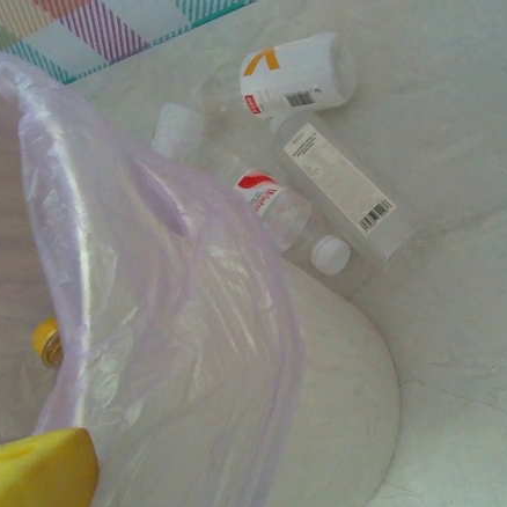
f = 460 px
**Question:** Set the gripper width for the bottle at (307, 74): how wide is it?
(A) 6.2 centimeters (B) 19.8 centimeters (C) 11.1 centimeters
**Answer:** A

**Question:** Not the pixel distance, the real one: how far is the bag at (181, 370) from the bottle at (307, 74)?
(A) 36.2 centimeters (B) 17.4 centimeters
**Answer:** A

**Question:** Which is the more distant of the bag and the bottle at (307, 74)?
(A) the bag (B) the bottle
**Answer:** B

